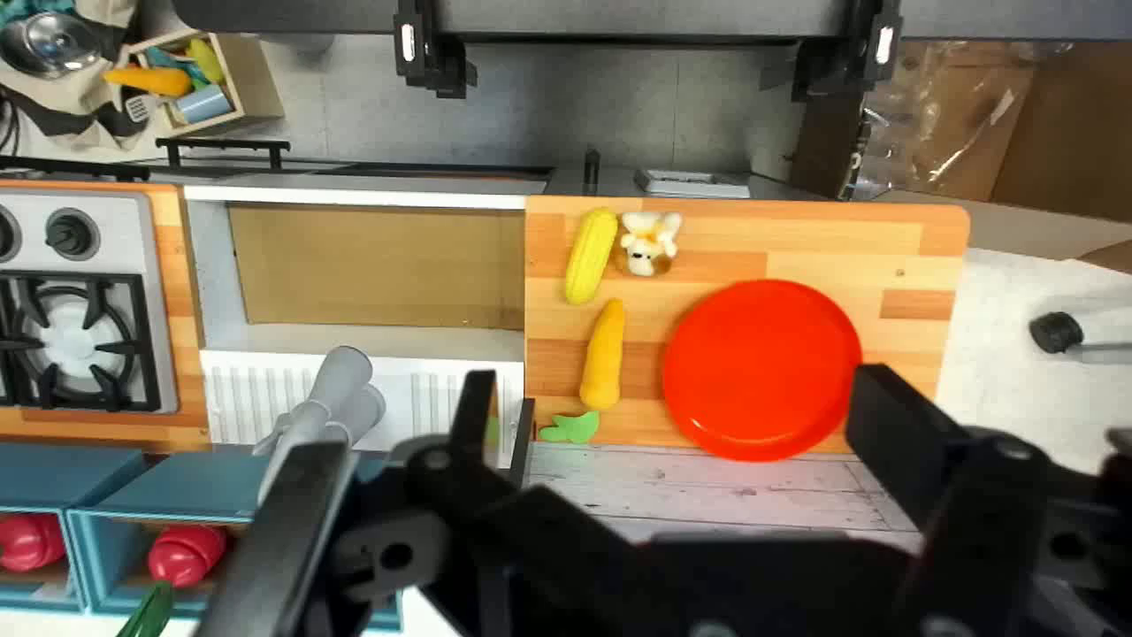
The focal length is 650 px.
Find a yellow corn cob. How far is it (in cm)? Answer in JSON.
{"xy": [595, 237], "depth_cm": 55.4}
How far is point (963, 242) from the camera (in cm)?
58.2
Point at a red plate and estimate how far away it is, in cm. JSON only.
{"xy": [764, 346], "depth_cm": 61.6}
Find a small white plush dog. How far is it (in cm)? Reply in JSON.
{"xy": [650, 237], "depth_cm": 55.1}
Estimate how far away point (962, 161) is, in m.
1.081
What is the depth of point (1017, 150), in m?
1.056
